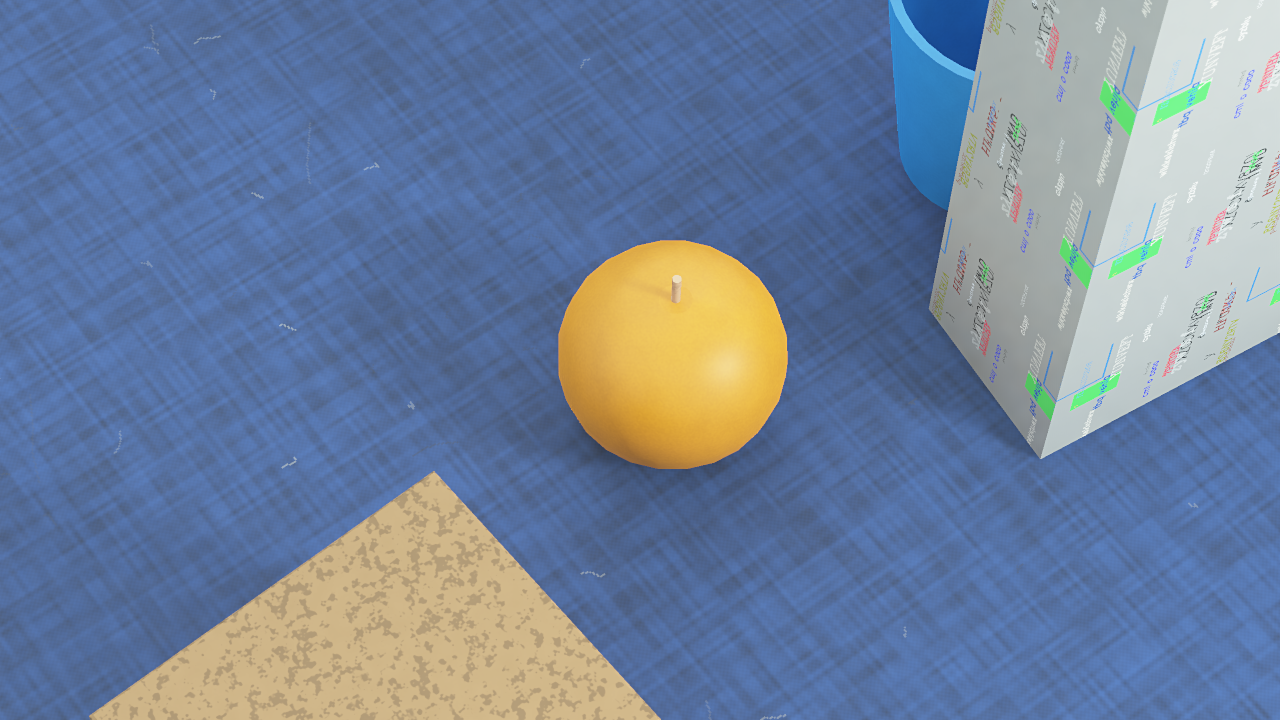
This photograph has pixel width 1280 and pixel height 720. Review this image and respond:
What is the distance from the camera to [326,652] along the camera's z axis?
2.393 ft

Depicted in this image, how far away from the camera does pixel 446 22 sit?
929 millimetres

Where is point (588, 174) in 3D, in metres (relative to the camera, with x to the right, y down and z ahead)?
(-0.015, -0.055, 0.901)

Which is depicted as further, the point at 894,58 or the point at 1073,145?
the point at 894,58

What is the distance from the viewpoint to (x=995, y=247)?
81.8 centimetres

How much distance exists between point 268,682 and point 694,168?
0.25 meters

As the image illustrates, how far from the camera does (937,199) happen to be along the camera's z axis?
2.938ft

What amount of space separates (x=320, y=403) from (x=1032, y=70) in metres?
0.23

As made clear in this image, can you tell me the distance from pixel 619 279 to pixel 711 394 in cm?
4.1

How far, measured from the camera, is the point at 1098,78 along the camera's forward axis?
0.72 meters

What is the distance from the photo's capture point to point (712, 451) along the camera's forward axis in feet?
2.70

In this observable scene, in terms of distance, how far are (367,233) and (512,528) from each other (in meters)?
0.11

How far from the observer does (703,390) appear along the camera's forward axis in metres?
0.81

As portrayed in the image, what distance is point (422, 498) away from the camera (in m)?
0.75

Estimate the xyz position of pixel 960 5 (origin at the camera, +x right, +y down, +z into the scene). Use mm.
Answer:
(93, -103, 891)

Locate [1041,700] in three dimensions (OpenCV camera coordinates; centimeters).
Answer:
(10.7, 9.1, 81.8)

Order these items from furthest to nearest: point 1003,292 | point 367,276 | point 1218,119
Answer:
point 367,276 > point 1003,292 > point 1218,119

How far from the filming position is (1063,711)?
817mm

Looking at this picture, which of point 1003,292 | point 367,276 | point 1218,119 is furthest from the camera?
point 367,276

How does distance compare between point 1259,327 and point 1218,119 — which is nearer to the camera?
point 1218,119

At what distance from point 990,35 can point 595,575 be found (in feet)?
0.61

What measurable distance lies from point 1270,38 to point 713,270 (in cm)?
17.2

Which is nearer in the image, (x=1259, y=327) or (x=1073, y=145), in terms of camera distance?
(x=1073, y=145)
